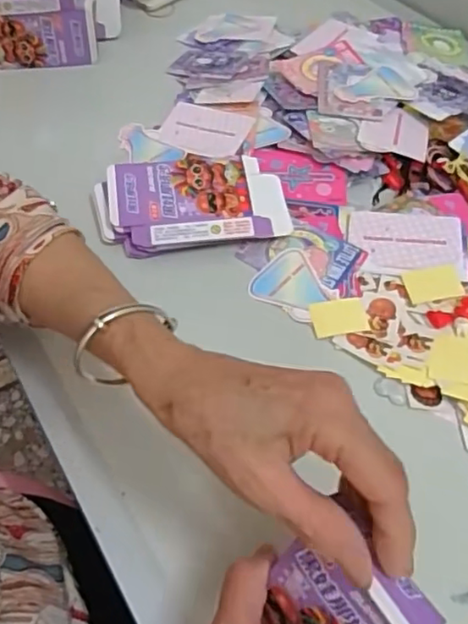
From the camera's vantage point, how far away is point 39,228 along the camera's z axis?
338mm

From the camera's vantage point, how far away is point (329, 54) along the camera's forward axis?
0.615 m

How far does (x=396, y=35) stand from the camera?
2.240 feet

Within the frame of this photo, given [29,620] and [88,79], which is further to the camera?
[88,79]

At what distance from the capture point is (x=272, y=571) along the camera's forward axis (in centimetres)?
30.9

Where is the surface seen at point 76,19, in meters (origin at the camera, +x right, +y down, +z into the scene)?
(-0.171, -0.317, 0.594)

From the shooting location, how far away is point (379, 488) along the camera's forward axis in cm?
25.6

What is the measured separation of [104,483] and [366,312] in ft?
0.751

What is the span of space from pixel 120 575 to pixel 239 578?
0.086 m

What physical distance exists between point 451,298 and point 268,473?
0.870 feet

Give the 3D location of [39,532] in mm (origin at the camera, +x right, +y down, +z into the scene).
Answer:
(-138, 153, 416)

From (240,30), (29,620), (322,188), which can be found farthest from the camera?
(240,30)

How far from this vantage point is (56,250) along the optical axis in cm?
33.4

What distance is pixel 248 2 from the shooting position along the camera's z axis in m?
0.778

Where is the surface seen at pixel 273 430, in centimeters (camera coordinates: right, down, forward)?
(1.6, 4.9, 25.7)

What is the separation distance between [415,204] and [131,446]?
0.318 m

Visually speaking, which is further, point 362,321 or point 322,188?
point 322,188

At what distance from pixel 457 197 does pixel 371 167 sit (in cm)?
7.8

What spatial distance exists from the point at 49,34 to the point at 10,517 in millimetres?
484

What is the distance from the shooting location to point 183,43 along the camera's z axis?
679 millimetres

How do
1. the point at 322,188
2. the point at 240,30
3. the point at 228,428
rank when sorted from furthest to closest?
the point at 240,30 > the point at 322,188 > the point at 228,428

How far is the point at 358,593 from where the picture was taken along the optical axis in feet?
0.896

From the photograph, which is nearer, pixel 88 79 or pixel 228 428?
pixel 228 428
